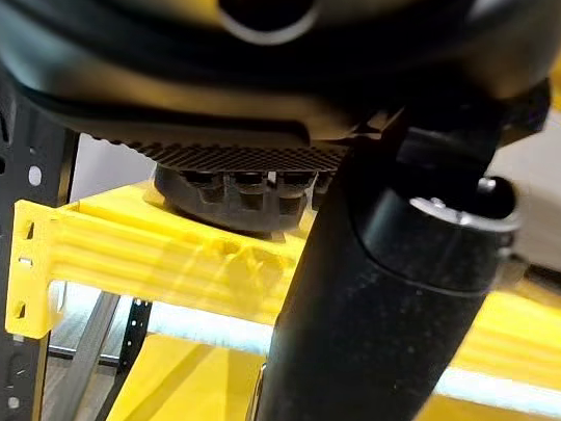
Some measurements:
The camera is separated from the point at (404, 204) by 2.5 in.
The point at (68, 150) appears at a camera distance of 8.5 in.
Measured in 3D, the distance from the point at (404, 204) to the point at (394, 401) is 1.9 in.
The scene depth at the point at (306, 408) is 3.2 in.
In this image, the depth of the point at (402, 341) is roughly 2.7 in.
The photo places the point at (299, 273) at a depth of 3.4 in.
